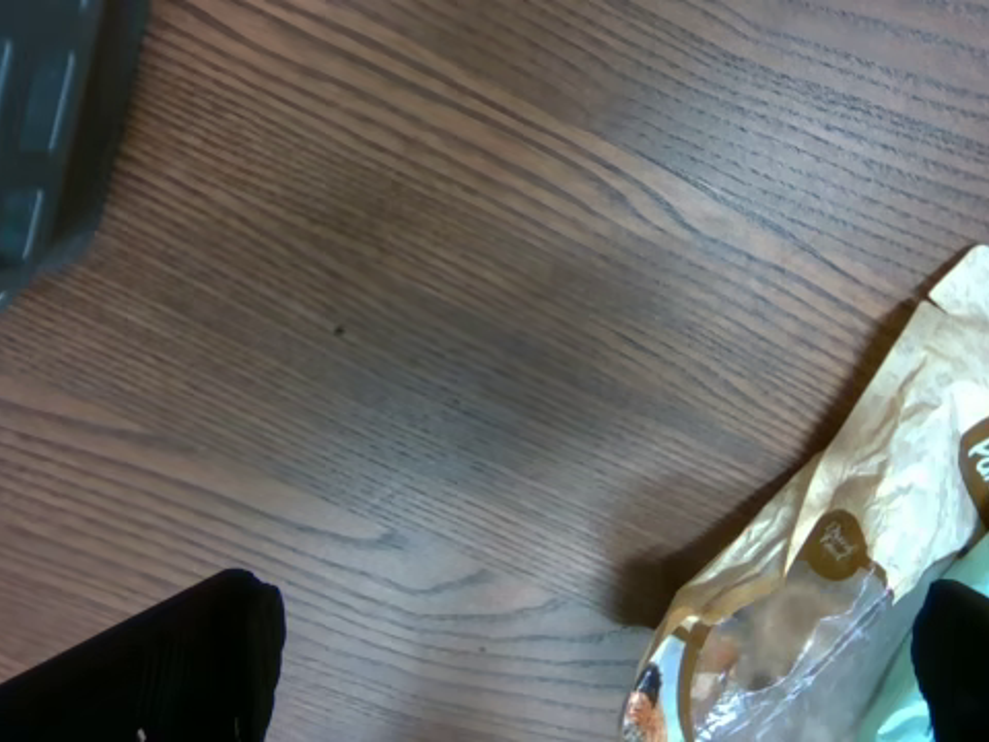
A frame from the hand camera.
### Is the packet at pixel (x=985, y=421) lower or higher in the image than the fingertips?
In the image, the packet at pixel (x=985, y=421) appears higher than the fingertips.

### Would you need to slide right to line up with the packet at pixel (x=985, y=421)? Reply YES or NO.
YES

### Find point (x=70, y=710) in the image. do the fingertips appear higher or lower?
The fingertips are higher in the image.

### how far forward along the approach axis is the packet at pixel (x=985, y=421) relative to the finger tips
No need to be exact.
5 in along the approach axis.

